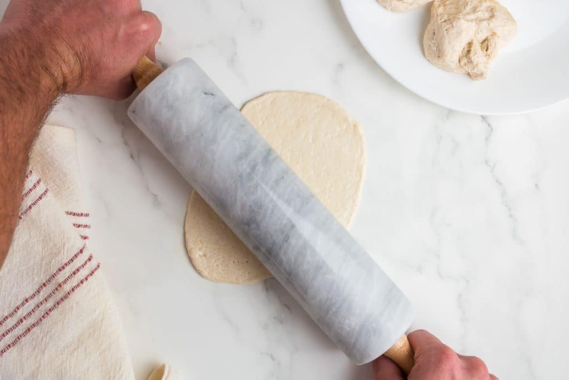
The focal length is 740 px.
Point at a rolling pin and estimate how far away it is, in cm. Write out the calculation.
Pixel: (271, 212)
Edge pixels: (139, 62), (412, 364)
Span in the image = sqrt((412 - 139)^2 + (364 - 62)^2) = 407 px
Actual span ≈ 30.1 cm
Depth = focal length * actual span / span in the image = 740 * 30.1 / 407 = 54.7 cm
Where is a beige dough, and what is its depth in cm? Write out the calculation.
Pixel: (306, 155)
Edge pixels: (200, 273), (344, 110)
Span in the image = sqrt((344 - 200)^2 + (273 - 110)^2) = 217 px
Actual span ≈ 17.7 cm
Depth = focal length * actual span / span in the image = 740 * 17.7 / 217 = 60.4 cm
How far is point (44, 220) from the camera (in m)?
0.575
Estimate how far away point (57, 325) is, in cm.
57.0
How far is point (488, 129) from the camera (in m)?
0.621
